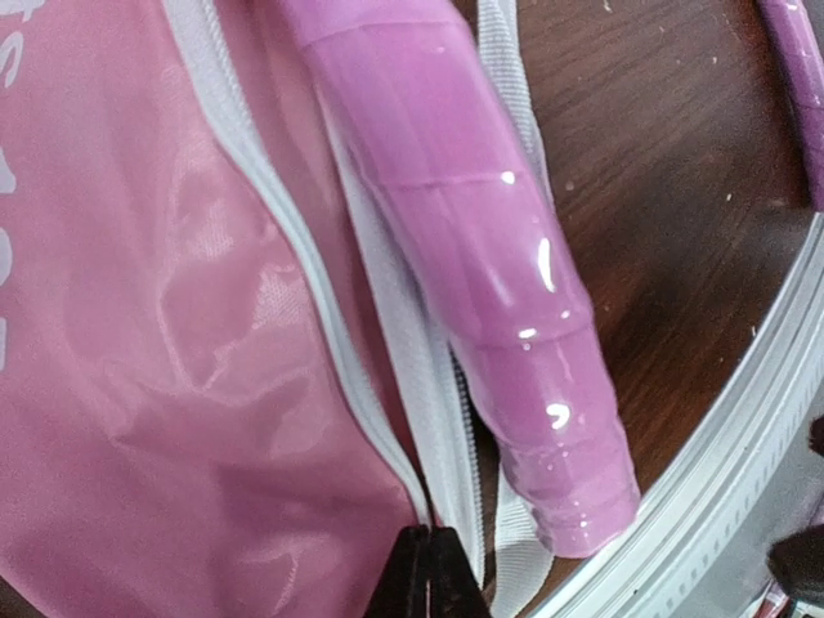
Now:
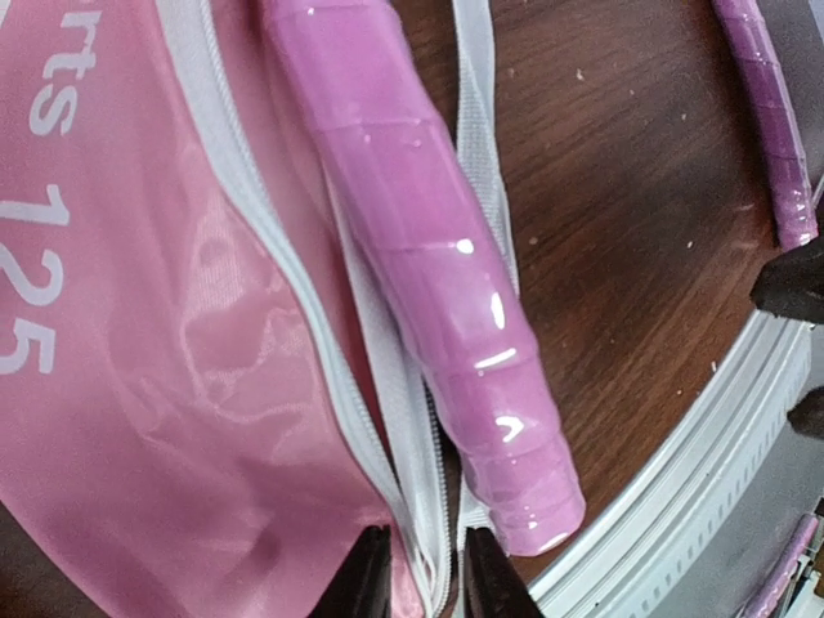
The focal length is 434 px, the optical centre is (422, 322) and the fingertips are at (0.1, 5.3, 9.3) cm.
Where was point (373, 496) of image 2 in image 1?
[391, 491]
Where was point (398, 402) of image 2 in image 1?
[421, 384]
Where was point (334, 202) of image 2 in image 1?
[335, 147]
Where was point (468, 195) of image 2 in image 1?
[503, 116]
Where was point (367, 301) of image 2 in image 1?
[380, 262]
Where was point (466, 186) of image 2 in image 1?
[500, 106]
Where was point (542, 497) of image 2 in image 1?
[596, 492]
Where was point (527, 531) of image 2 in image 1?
[577, 530]
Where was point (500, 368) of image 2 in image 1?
[549, 338]
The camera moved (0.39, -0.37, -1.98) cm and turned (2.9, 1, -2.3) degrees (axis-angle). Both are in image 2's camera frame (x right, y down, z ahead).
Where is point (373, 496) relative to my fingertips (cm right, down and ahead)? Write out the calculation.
Same point in image 1: (391, 491)
Lens distortion: too large to triangulate
Estimated depth ≈ 10.6 cm
Right of the camera ≈ -1.3 cm
Down from the camera ≈ 4.5 cm
Offset = (right, down, depth) - fingertips = (-1.3, 4.5, 10.6) - (0.1, 5.3, 9.3) = (-1.4, -0.8, 1.3) cm
Between the fingers? maybe
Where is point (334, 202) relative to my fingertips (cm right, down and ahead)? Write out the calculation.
Same point in image 1: (335, 147)
Lens distortion: too large to triangulate
Estimated depth ≈ 8.8 cm
Right of the camera = (x - centre x) × depth / focal length = (334 - 422) × 8.8 / 434 = -1.8 cm
Down from the camera = (y - centre y) × depth / focal length = (202 - 322) × 8.8 / 434 = -2.4 cm
Offset = (right, down, depth) - fingertips = (-1.8, -2.4, 8.8) - (0.1, 5.3, 9.3) = (-1.9, -7.7, -0.5) cm
Between the fingers? no
